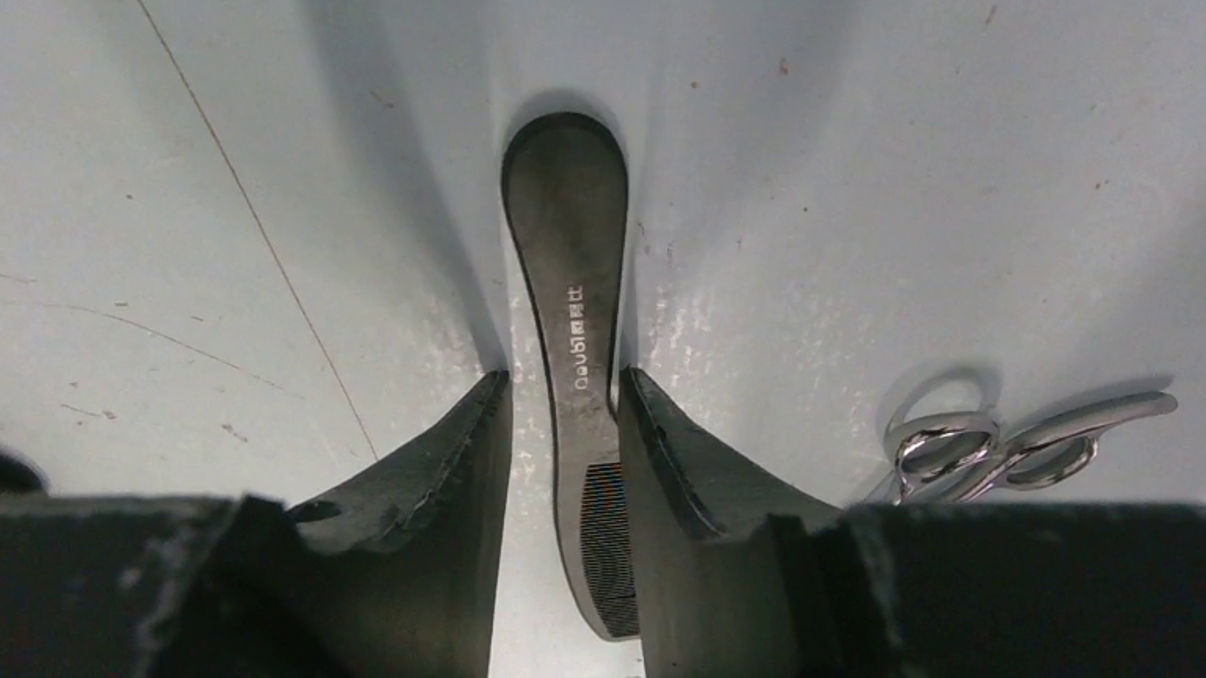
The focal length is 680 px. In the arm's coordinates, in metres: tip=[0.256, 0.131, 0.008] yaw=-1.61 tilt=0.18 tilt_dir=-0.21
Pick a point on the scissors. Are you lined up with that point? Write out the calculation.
Scissors: at (955, 459)
Where the gripper would land: (563, 381)
Offset right in the picture ≈ 0.098 m
Offset up in the picture ≈ -0.030 m
Picture right, in the arm's axes = (cos(yaw), sin(yaw)) = (cos(-1.61), sin(-1.61)) = (-0.039, -0.999)
Picture up, in the arm's axes = (-sin(yaw), cos(yaw)) = (0.999, -0.039)
Move = offset right * picture right + offset up * picture up = 0.098 * (-0.039, -0.999) + (-0.030) * (0.999, -0.039) = (-0.034, -0.097) m
New position = tip + move = (0.256, 0.131) + (-0.034, -0.097) = (0.222, 0.034) m
Length of the move = sqrt((-0.034)^2 + (-0.097)^2) = 0.103 m
Lined up (within 0.02 m)? 0.103 >= 0.02, so no
